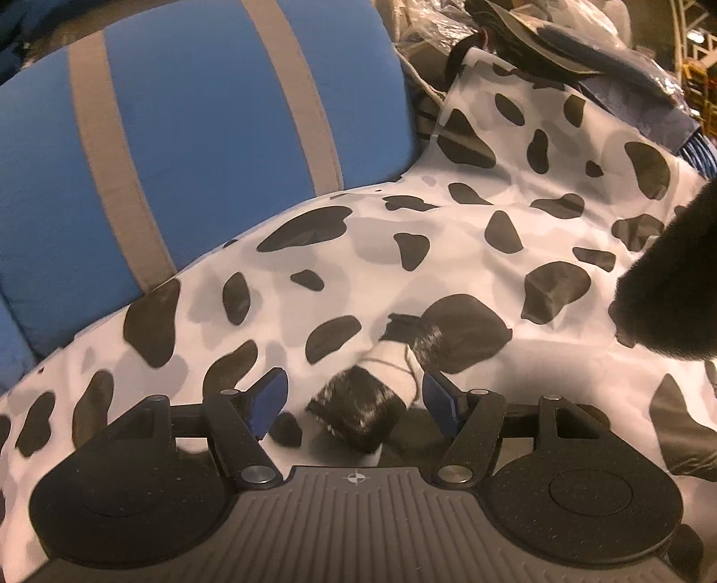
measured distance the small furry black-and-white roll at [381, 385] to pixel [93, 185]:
0.31 metres
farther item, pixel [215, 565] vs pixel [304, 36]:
Pixel [304, 36]
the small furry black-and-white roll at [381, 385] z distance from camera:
0.18 metres
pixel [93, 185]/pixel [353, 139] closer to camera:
Pixel [93, 185]
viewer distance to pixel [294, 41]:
0.30 metres
